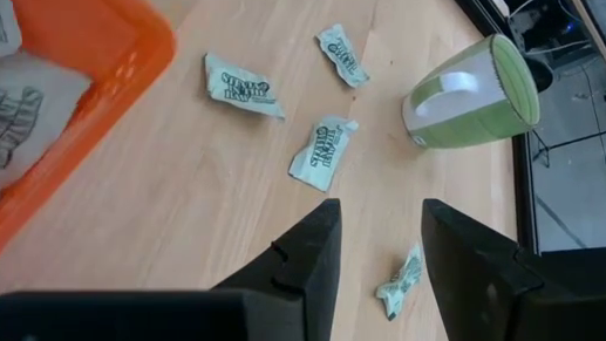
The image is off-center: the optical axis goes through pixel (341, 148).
> Taking the camera as the origin, where is the pale green Stevia sachet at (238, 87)? Express it as x, y, z in centimeters along x right, y up, z backward.
-6.7, 4.0, -24.2
> Using the camera's axis convention (x right, y up, z backward), give the vector in centimeters that goes from the gripper's fingertips to the pale green cup.
9.4, 5.5, -19.6
